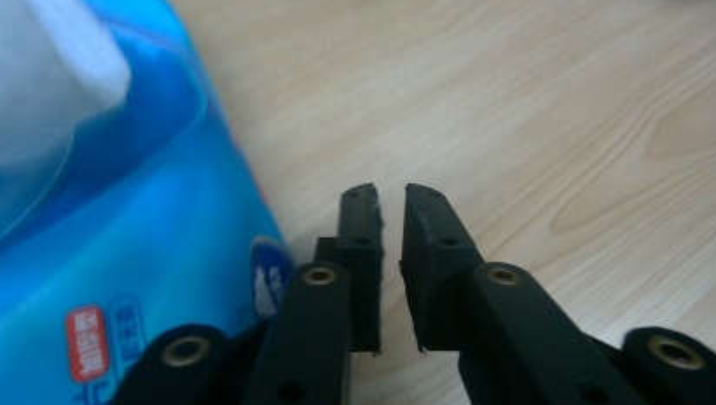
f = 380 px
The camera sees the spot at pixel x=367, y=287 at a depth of 7.9 cm.
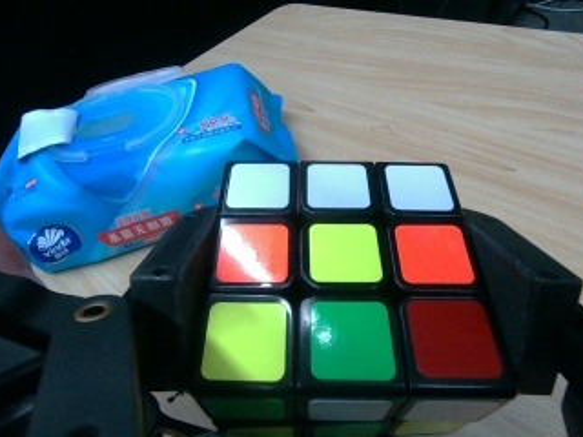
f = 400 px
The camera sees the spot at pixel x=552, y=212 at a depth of 22.9 cm.
